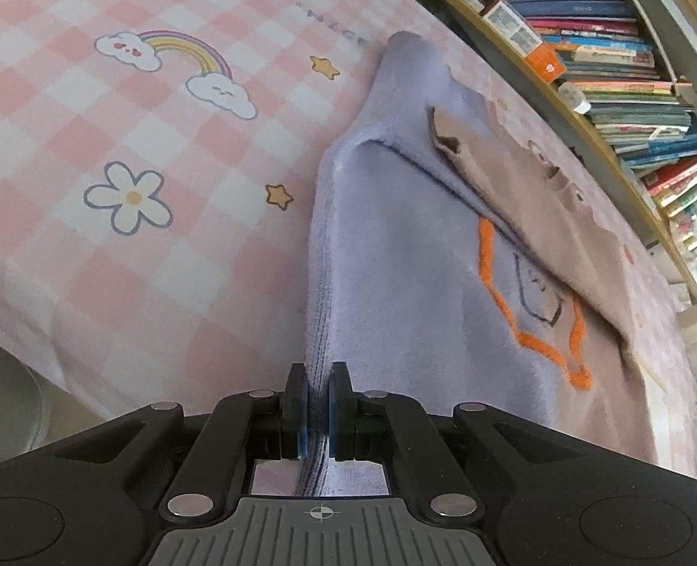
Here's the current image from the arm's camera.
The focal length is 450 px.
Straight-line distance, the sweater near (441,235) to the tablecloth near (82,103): 19.5 centimeters.
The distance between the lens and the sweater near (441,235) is 23.7 centimeters.
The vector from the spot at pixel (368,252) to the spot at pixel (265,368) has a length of 7.0 centimeters.
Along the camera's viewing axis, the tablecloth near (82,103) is 17.2 centimeters out.
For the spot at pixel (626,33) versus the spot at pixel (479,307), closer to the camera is the spot at pixel (479,307).
